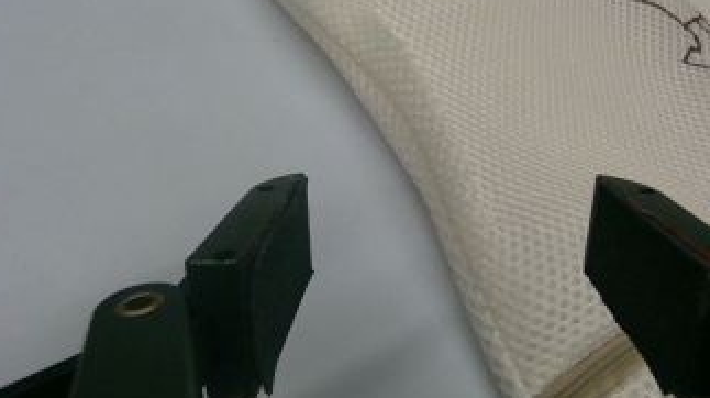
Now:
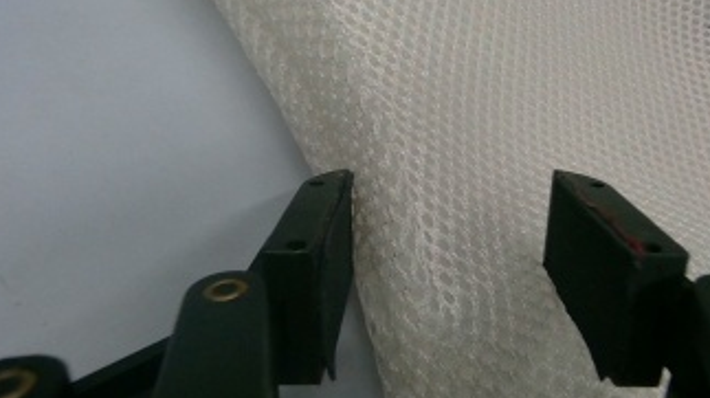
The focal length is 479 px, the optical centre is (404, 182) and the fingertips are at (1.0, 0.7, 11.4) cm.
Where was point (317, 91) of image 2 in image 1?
[406, 111]
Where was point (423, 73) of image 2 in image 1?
[473, 99]
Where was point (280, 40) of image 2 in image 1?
[379, 83]
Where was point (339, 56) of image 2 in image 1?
[421, 88]
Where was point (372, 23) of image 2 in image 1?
[437, 69]
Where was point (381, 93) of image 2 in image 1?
[448, 111]
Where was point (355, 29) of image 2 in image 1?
[427, 74]
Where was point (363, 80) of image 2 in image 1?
[436, 107]
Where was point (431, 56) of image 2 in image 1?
[478, 88]
